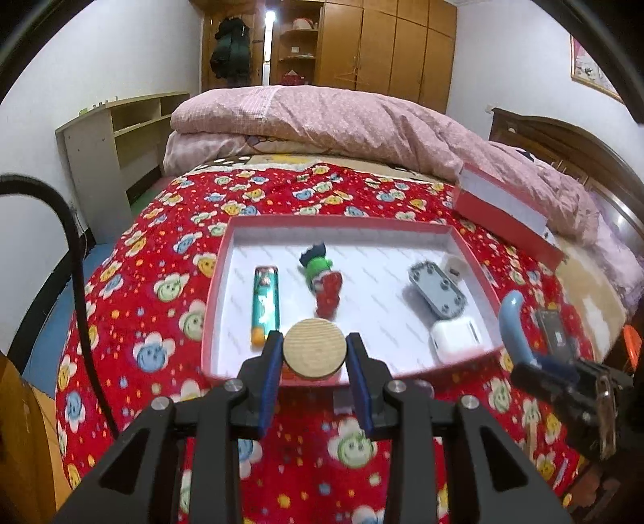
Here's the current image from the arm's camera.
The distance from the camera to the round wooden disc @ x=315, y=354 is 0.112 meters.
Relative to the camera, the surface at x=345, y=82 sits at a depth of 2.044 meters.
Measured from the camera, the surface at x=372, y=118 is 0.615 meters away.
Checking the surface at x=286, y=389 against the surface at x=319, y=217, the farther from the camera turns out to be the surface at x=319, y=217.
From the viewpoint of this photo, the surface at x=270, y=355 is 0.101 meters away.
